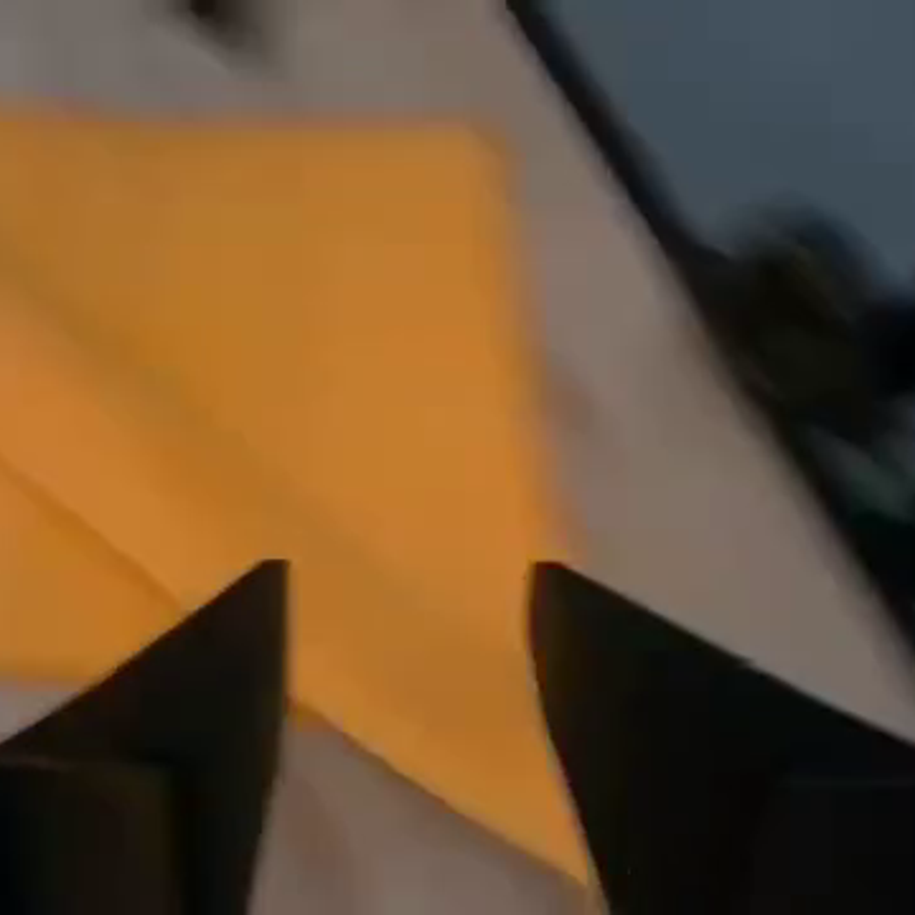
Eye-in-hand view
Centering the tool tip on the yellow towel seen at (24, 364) calls for a sideways translation of 0.119 m left.
